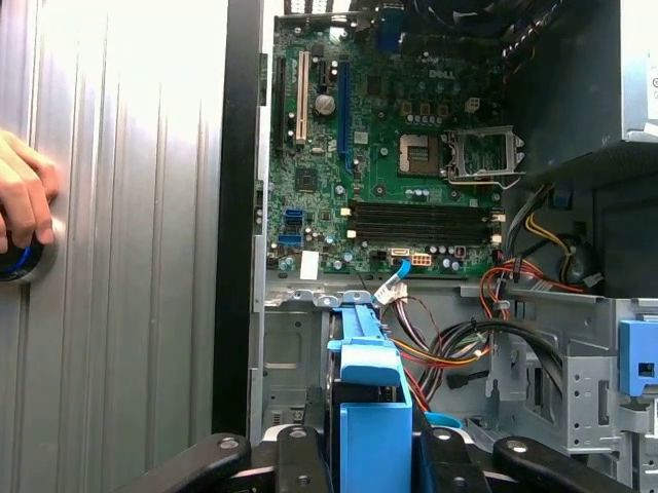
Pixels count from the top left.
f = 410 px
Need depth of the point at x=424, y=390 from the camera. 334 millimeters
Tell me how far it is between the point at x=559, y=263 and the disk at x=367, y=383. 366 millimeters
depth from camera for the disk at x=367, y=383 127 millimeters
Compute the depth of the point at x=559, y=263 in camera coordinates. 415 millimeters
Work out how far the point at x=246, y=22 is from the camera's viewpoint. 229 millimeters
